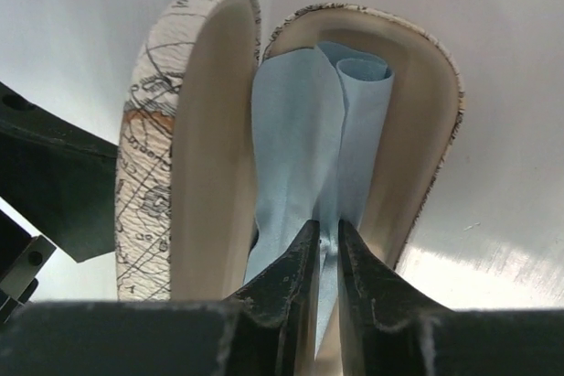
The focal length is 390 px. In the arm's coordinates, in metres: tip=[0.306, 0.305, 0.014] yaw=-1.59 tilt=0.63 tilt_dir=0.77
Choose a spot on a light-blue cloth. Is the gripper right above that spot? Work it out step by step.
Light-blue cloth: at (322, 85)
Where the gripper would land: (340, 213)
Gap right in the picture ~ 0.001 m
Gap up in the picture ~ 0.055 m
Picture right, in the arm's axes = (cos(yaw), sin(yaw)) = (cos(-1.59), sin(-1.59)) = (-0.019, -1.000)
Picture up, in the arm's axes = (-sin(yaw), cos(yaw)) = (1.000, -0.019)
Move = gap right * picture right + gap up * picture up = 0.001 * (-0.019, -1.000) + 0.055 * (1.000, -0.019) = (0.055, -0.002) m
Target = tip + move = (0.306, 0.305) + (0.055, -0.002) = (0.361, 0.303) m
Distance to move = sqrt(0.055**2 + (-0.002)**2) = 0.055 m
Lined up (within 0.02 m)? 0.055 >= 0.02, so no
